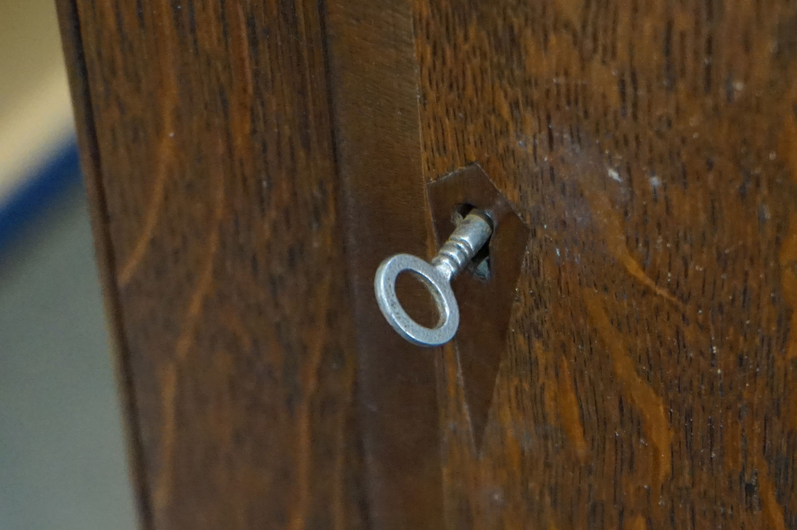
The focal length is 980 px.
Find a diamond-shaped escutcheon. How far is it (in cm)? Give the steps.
Pixel: (481, 284)
Opposite edges: (473, 164), (478, 449)
Span in the image = sqrt((478 - 473)**2 + (449 - 164)**2) = 285 px
True span ~ 5.5 cm
Distance = focal length * true span / span in the image = 980 * 5.5 / 285 = 18.9 cm
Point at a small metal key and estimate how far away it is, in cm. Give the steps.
Pixel: (433, 281)
Opposite edges: (396, 330), (484, 213)
Span in the image = sqrt((484 - 396)**2 + (330 - 213)**2) = 146 px
True span ~ 2.6 cm
Distance = focal length * true span / span in the image = 980 * 2.6 / 146 = 17.5 cm
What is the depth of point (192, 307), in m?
0.218
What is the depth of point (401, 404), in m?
0.226
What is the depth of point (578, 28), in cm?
16.3
